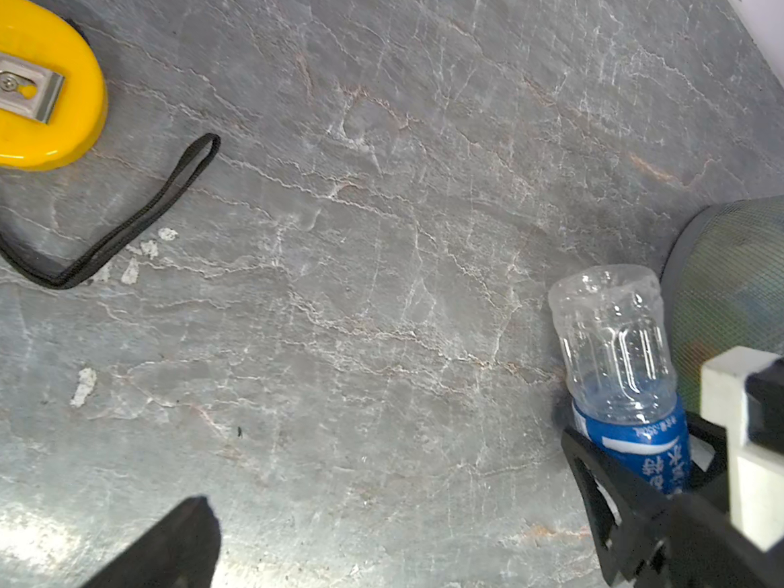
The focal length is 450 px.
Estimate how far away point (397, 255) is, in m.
0.260
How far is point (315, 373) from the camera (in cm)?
23.8
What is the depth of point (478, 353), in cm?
28.7
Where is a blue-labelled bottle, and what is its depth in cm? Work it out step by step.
Pixel: (613, 344)
Edges: (570, 392), (675, 371)
Apparent span = √((675 - 570)² + (392 - 371)²) = 107 px
Actual span ≈ 5.8 cm
Depth = focal length × actual span / apparent span = 450 × 5.8 / 107 = 24.4 cm
